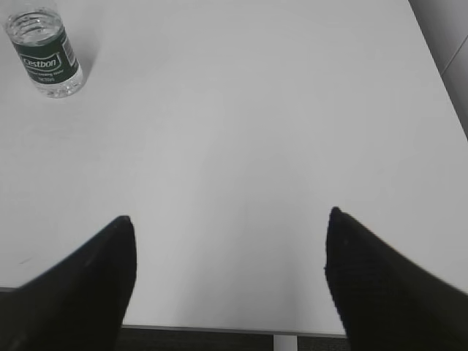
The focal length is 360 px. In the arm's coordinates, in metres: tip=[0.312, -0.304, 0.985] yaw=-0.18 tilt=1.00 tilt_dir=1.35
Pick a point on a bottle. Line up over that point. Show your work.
Bottle: at (33, 25)
Going straight down, the gripper lands at: (213, 331)
Offset right in the picture: about -0.188 m
Offset up in the picture: about 0.275 m
Picture right, in the arm's axes = (cos(yaw), sin(yaw)) = (cos(-0.18), sin(-0.18)) = (0.984, -0.179)
Picture up, in the arm's axes = (-sin(yaw), cos(yaw)) = (0.179, 0.984)
Move = offset right * picture right + offset up * picture up = -0.188 * (0.984, -0.179) + 0.275 * (0.179, 0.984) = (-0.136, 0.304) m
Target = tip + move = (0.312, -0.304) + (-0.136, 0.304) = (0.176, 0.000) m
Length of the move = sqrt((-0.136)^2 + 0.304^2) = 0.333 m
Lined up before moving (within 0.02 m)? 0.333 >= 0.02, so no
